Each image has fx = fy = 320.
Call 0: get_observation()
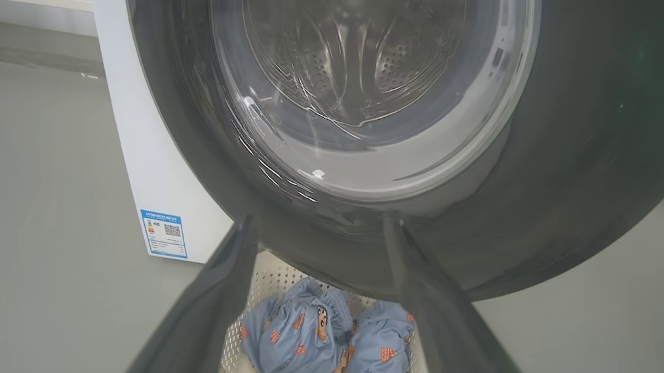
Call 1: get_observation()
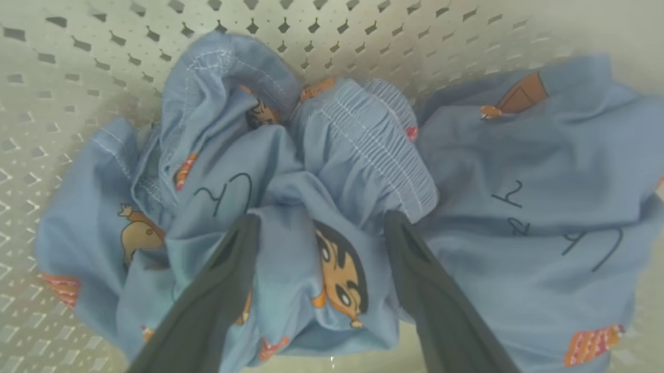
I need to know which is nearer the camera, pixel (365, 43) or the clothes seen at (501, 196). It looks like the clothes seen at (501, 196) is nearer.
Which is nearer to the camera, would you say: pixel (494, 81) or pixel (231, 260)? Pixel (231, 260), I think.
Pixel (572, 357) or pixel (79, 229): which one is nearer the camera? That's pixel (572, 357).
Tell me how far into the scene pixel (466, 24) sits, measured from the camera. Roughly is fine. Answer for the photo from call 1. Approximately 13 centimeters.
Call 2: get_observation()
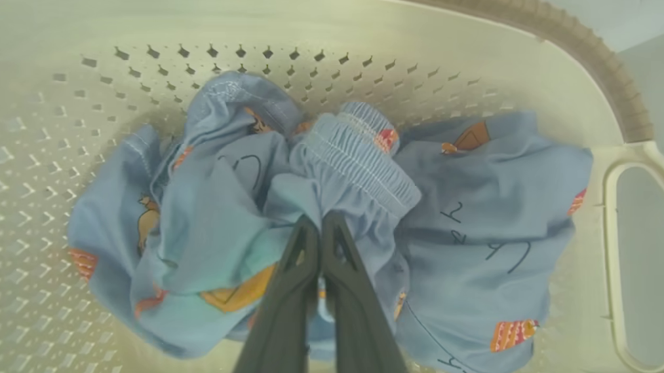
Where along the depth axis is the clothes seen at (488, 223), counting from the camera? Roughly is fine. The clothes seen at (488, 223) sits about 14 centimeters away.
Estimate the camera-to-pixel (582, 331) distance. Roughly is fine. Estimated at 16 centimeters.
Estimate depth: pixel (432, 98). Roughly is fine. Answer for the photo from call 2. 19 centimeters, roughly.
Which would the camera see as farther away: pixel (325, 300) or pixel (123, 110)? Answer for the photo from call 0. Probably pixel (325, 300).
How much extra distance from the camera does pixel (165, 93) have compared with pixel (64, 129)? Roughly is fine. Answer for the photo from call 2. Pixel (165, 93) sits 2 centimeters further back.
